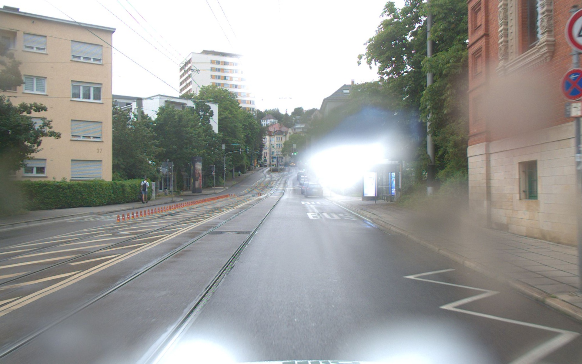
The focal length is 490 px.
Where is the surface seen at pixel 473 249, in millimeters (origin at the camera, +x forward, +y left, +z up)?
(10812, -3934, -1491)

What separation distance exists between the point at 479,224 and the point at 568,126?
5.50m

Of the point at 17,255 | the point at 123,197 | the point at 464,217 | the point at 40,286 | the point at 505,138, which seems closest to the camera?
the point at 40,286

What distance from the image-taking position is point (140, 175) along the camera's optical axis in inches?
1817

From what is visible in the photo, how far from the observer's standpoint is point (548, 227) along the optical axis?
39.3ft

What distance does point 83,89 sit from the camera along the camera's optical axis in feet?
119

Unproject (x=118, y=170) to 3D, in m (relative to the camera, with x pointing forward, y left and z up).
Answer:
(43.09, 15.62, 0.67)

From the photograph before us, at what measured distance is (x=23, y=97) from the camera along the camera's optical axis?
33763mm

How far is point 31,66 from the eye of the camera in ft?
112

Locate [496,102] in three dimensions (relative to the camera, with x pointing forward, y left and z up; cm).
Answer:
(1503, -617, 223)

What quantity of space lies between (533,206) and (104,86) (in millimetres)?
32546

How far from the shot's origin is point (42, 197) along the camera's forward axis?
29.4 m

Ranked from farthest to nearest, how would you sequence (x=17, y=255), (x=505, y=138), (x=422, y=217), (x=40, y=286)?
(x=422, y=217) → (x=505, y=138) → (x=17, y=255) → (x=40, y=286)

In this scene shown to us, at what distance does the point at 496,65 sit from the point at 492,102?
1100 mm

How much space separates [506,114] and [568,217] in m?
4.12

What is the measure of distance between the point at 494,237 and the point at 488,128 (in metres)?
3.84

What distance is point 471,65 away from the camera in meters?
16.7

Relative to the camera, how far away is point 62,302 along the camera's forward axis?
20.9ft

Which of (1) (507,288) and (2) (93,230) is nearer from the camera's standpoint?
(1) (507,288)

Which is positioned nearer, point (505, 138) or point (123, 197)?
point (505, 138)

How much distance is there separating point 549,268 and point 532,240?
13.3 ft

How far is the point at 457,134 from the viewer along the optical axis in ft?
71.8

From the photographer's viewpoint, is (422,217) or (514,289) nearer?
(514,289)
